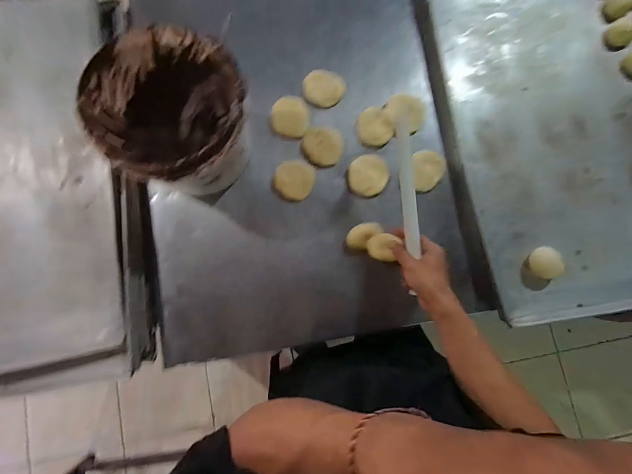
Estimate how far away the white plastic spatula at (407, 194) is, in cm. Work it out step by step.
Endpoints: (400, 113), (414, 258)
True span ≈ 23.6 cm
Span in the image = √((414 − 400)² + (258 − 113)²) = 146 px
Focal length ≈ 290 px
Distance from the camera = focal length × true span ÷ span in the image = 290 × 23.6 ÷ 146 = 46.9 cm
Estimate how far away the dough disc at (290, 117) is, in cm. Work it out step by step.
Endpoints: (290, 95), (290, 138)
True span ≈ 8.4 cm
Span in the image = 138 − 95 = 43 px
Distance from the camera = focal length × true span ÷ span in the image = 290 × 8.4 ÷ 43 = 56.7 cm
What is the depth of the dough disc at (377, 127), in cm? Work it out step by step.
Endpoints: (374, 106), (374, 148)
True span ≈ 8.3 cm
Span in the image = 148 − 106 = 42 px
Distance from the camera = focal length × true span ÷ span in the image = 290 × 8.3 ÷ 42 = 57.3 cm
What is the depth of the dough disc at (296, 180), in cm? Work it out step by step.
Endpoints: (272, 180), (315, 180)
True span ≈ 8.2 cm
Span in the image = 315 − 272 = 43 px
Distance from the camera = focal length × true span ÷ span in the image = 290 × 8.2 ÷ 43 = 55.3 cm
